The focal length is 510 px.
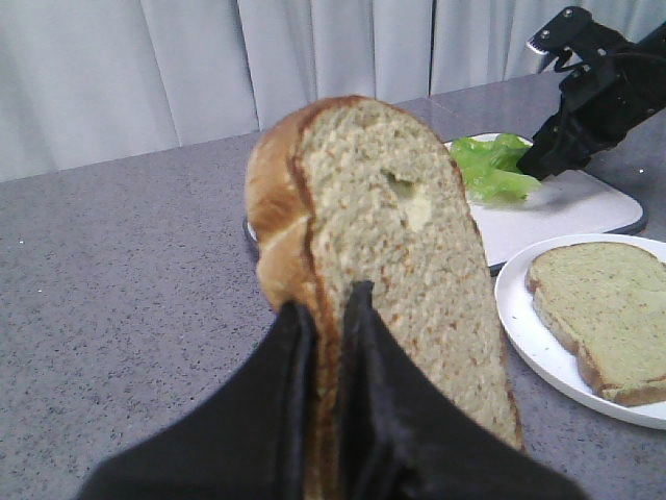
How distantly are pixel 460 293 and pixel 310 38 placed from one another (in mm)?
620

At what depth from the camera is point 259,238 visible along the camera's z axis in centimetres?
12.9

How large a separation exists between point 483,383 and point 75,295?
0.396 meters

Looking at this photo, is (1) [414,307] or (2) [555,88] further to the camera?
(2) [555,88]

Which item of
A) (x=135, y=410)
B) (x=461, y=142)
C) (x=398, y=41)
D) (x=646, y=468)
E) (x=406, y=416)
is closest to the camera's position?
(x=406, y=416)

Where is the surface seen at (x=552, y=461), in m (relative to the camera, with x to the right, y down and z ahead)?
(0.120, 0.129, 0.282)

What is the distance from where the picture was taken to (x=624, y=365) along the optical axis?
30.5 centimetres

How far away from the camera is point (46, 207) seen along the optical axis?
1.941 feet

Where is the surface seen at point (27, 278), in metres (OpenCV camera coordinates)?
(-0.283, 0.048, 0.475)

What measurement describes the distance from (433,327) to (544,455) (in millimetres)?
190

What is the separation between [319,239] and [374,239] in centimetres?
2.0

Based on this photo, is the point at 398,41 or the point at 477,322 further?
the point at 398,41

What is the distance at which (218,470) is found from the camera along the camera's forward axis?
0.188 feet

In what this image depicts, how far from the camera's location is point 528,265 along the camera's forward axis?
39.7 cm

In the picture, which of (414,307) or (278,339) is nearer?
(278,339)

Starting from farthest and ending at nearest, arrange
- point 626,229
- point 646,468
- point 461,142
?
point 461,142 > point 626,229 > point 646,468

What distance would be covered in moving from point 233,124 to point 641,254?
53.2 cm

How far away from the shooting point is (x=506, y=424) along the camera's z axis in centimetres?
16.6

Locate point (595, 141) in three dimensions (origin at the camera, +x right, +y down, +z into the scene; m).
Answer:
(0.228, -0.074, 0.447)

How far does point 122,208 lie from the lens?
57.6 cm

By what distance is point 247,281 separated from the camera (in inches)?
17.44

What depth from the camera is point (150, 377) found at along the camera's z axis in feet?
1.183

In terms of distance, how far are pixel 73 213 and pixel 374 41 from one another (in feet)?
1.546
